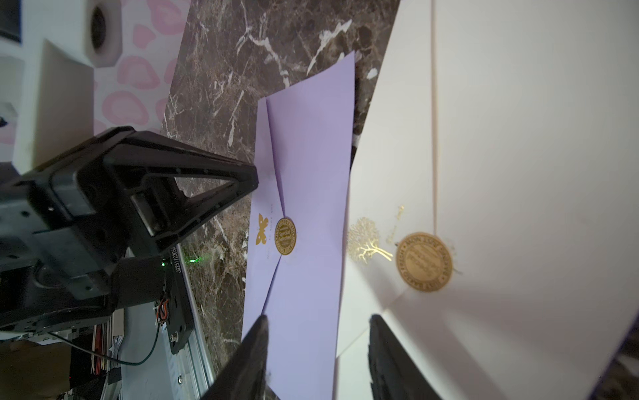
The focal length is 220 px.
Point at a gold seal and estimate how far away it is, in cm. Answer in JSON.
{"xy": [424, 261], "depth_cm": 10.4}
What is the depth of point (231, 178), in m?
0.147
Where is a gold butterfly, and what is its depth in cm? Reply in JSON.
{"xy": [263, 220], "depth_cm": 19.3}
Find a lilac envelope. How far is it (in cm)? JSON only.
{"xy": [305, 115], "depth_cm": 16.2}
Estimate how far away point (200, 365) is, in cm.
26.4
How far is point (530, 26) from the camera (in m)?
0.084
